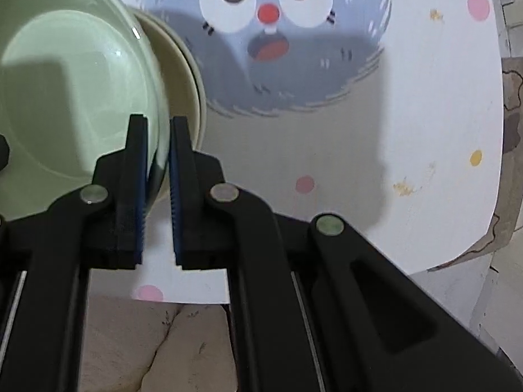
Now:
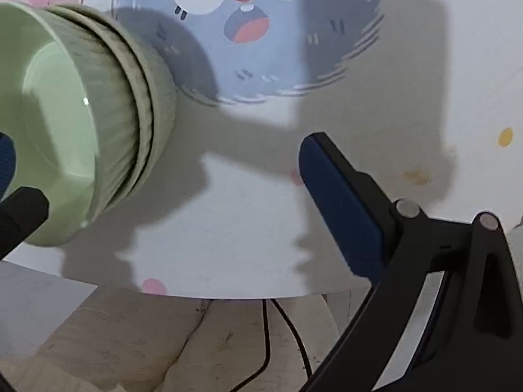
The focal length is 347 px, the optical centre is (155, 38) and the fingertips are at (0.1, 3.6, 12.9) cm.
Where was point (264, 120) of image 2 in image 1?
[276, 132]
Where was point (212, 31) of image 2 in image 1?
[236, 48]
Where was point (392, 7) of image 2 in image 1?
[391, 42]
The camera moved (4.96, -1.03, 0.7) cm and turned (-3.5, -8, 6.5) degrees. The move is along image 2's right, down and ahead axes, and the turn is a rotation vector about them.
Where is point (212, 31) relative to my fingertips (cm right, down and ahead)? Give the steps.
In image 1: (236, 48)
Lens distortion: small
Without the rotation = (236, 48) rotated by (3.5, 8, -6.5) degrees = (289, 14)
Disparity in x = 289 - 212 = 77 px
Pixels from centre = 289 - 155 = 134 px
Depth = (focal length * move right - pixels from centre * move ahead) / disparity = (347 * 4.96 - 134 * 0.7) / 77 = (1721.12 - 93.8) / 77 = 1627.32 / 77 = 21.1 cm
Right of the camera = (x - centre x) * depth / focal length = (212 - 155) * 21.1 / 347 = 3.5 cm
Down from the camera = (y - centre y) * depth / focal length = (31 - 38) * 21.1 / 347 = -0.4 cm
Offset = (right, down, depth) - fingertips = (3.5, -0.4, 21.1) - (0.1, 3.6, 12.9) = (3.4, -4.0, 8.2) cm
Between the fingers? no
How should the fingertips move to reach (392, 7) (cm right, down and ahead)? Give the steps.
In image 1: (391, 42)
Lens distortion: too large to triangulate
Depth by eye ≈ 16.3 cm
Right of the camera ≈ 13.5 cm
Down from the camera ≈ -1.8 cm
Offset = (right, down, depth) - fingertips = (13.5, -1.8, 16.3) - (0.1, 3.6, 12.9) = (13.4, -5.4, 3.4) cm
Between the fingers? no
